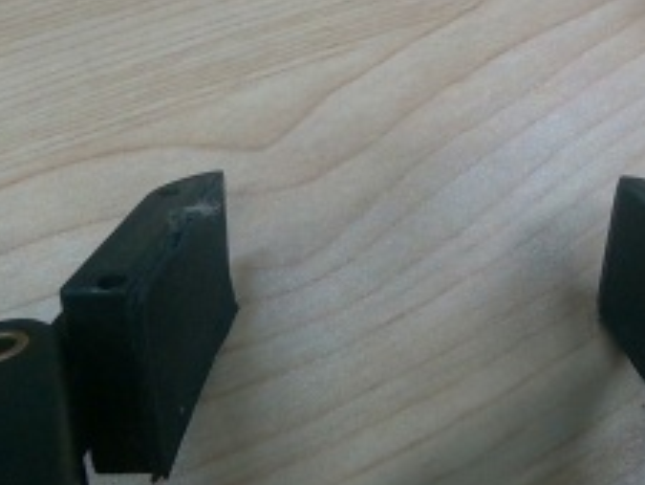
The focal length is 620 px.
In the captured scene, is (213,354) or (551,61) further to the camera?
(551,61)

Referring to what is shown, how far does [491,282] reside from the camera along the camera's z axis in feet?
0.352

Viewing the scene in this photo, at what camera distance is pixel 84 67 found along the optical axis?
132 mm

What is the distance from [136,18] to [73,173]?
40mm

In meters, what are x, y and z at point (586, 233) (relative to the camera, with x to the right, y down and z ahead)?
(0.048, -0.002, 0.110)

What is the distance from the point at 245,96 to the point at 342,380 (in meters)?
0.061

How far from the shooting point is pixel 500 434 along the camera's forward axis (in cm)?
9.7

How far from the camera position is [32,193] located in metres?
0.119

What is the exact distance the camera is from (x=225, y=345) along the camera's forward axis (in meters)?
0.105

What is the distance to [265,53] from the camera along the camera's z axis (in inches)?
5.16

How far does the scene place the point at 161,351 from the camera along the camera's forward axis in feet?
0.234

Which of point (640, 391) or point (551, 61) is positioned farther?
point (551, 61)

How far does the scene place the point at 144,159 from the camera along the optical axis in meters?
0.121

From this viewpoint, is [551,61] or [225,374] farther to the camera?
[551,61]

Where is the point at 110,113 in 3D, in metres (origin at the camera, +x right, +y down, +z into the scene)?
(-0.042, -0.026, 0.126)

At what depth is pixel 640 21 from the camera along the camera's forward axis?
13.0cm

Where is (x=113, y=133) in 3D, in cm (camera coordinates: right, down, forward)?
(-4.1, -2.2, 12.4)

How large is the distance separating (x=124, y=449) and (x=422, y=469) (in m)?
0.046

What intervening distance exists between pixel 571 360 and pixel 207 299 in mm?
60
